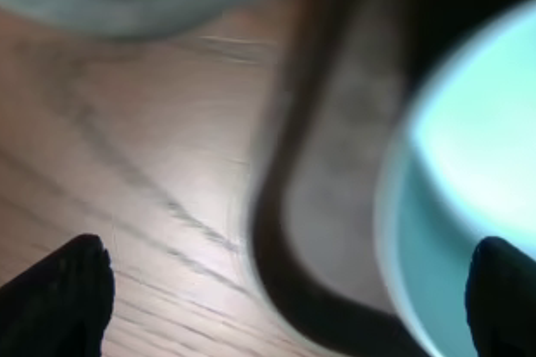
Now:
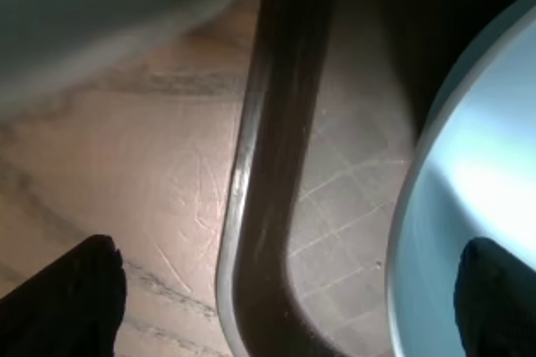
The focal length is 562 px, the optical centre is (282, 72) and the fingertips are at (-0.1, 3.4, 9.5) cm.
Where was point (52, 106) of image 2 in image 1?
[124, 50]
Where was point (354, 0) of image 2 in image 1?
[374, 5]
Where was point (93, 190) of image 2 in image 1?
[142, 124]
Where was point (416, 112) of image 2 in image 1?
[403, 97]
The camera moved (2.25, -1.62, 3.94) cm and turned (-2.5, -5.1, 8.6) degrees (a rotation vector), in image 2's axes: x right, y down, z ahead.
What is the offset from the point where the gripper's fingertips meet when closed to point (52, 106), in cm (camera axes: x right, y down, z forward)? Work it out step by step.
Match in image 1: (124, 50)
Lens distortion: small
With the camera's turn undone = (124, 50) rotated by (2.5, 5.1, -8.6) degrees = (173, 46)
Shift in x = 173 − 52 = 121 px
Pixels from centre = 173 − 282 = -109 px
Depth = (focal length × move right − pixels from centre × move ahead) ÷ shift = (562 × 2.25 − (-109) × 3.94) ÷ 121 = (1264.5 − (-429.46)) ÷ 121 = 1693.96 ÷ 121 = 14.0 cm
Right of the camera = (x − centre x) × depth ÷ focal length = (52 − 282) × 14.0 ÷ 562 = -5.7 cm
Down from the camera = (y − centre y) × depth ÷ focal length = (106 − 72) × 14.0 ÷ 562 = 0.8 cm
Offset = (right, down, depth) − fingertips = (-5.7, 0.8, 14.0) − (-0.1, 3.4, 9.5) = (-5.6, -2.6, 4.5) cm
Would the fingertips close on that exact spot? no
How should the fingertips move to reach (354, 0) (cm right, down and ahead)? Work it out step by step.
Match in image 1: (374, 5)
Lens distortion: small
With the camera's turn undone = (374, 5) rotated by (2.5, 5.1, -8.6) degrees = (414, -39)
Shift in x = 414 − 354 = 60 px
Pixels from centre = 414 − 282 = 132 px
Depth = (focal length × move right − pixels from centre × move ahead) ÷ shift = (562 × 2.25 − 132 × 3.94) ÷ 60 = (1264.5 − 520.08) ÷ 60 = 744.42 ÷ 60 = 12.4 cm
Right of the camera = (x − centre x) × depth ÷ focal length = (354 − 282) × 12.4 ÷ 562 = 1.6 cm
Down from the camera = (y − centre y) × depth ÷ focal length = (0 − 72) × 12.4 ÷ 562 = -1.6 cm
Offset = (right, down, depth) − fingertips = (1.6, -1.6, 12.4) − (-0.1, 3.4, 9.5) = (1.7, -5.0, 2.9) cm
Would the fingertips close on that exact spot? no
